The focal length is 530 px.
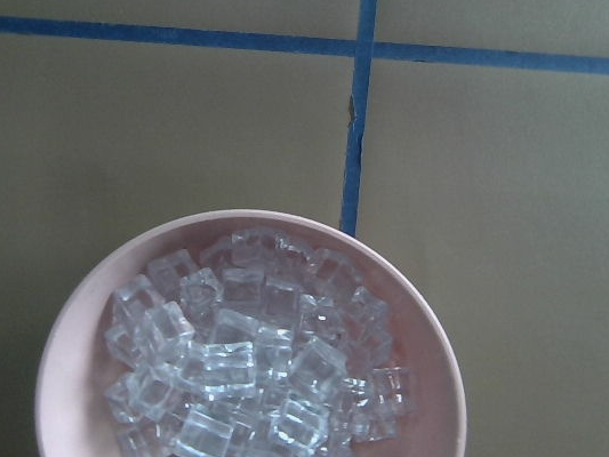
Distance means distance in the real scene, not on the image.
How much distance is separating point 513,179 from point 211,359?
21.2 cm

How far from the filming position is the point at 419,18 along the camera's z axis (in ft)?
1.057

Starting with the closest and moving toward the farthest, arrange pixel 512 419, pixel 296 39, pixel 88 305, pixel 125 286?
pixel 88 305 < pixel 125 286 < pixel 296 39 < pixel 512 419

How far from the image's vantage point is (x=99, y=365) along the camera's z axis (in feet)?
0.964

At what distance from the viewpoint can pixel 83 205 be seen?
33.5 centimetres

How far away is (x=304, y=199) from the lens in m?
0.334

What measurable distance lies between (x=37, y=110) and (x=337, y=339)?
0.773ft

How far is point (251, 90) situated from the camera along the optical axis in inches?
12.88

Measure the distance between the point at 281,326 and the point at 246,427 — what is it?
56 millimetres

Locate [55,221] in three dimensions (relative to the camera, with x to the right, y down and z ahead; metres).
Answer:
(-0.161, -0.005, 0.336)

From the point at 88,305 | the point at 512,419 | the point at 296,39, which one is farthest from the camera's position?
the point at 512,419

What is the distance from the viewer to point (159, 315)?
27.8 cm

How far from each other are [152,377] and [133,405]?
0.017m

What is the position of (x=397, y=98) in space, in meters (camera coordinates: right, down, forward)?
(0.057, -0.081, 0.328)

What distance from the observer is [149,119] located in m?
0.329

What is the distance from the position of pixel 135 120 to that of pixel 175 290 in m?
0.118

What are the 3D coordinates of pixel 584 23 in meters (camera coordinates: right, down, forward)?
(0.170, -0.125, 0.322)

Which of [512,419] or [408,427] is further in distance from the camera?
[512,419]

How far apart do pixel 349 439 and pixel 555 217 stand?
18.5 centimetres

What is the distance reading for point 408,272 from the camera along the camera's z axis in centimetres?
34.0

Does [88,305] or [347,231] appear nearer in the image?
[88,305]

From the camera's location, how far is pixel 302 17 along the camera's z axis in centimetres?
32.2

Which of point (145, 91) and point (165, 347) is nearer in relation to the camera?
point (165, 347)
